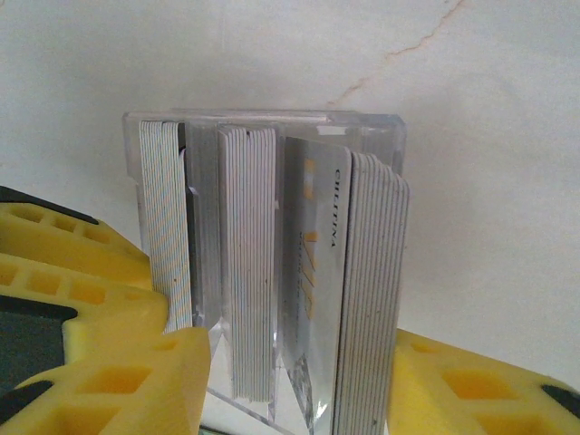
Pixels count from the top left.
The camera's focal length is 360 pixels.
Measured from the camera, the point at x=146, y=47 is 17.0cm away.
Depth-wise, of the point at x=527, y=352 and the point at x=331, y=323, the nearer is the point at x=331, y=323.
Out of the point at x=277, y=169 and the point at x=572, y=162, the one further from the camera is the point at x=572, y=162.
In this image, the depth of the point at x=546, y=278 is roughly 13.7cm.
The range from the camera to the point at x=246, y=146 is 9.9cm.
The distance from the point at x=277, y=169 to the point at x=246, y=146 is 1.1cm.
